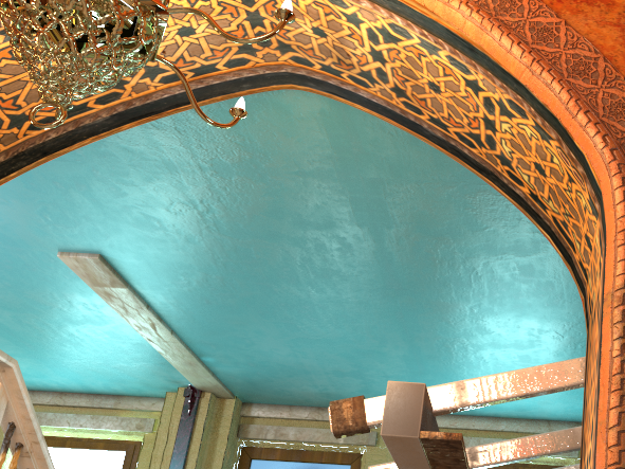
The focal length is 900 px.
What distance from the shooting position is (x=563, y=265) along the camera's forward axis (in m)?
6.86

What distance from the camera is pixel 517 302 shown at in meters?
7.63

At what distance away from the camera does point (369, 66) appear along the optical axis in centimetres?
477

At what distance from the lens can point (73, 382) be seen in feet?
38.4

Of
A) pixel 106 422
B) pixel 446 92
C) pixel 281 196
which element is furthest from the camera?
pixel 106 422

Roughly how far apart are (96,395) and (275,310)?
14.1 ft

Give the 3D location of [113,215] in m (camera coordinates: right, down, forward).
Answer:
(-1.44, -0.12, 7.38)

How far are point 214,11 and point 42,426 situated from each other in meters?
8.44

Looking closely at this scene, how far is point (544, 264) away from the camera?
22.6 ft

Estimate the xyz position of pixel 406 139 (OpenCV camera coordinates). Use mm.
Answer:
(571, -592, 5714)

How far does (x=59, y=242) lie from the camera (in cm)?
800

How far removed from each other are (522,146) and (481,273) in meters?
3.16

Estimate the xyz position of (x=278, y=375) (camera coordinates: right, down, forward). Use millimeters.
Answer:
(-351, 1580, 10406)

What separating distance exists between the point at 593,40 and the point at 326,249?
382cm

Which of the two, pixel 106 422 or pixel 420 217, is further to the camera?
pixel 106 422

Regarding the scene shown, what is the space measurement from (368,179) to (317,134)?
0.55 m

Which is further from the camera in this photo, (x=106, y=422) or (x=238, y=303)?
(x=106, y=422)

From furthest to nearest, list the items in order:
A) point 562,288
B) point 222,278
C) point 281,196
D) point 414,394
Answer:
point 222,278
point 562,288
point 281,196
point 414,394

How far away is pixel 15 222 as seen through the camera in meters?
7.78

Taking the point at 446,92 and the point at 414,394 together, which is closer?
the point at 414,394

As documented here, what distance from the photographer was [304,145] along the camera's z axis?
6.00 metres

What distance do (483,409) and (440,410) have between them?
6435mm

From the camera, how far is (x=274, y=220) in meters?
7.01
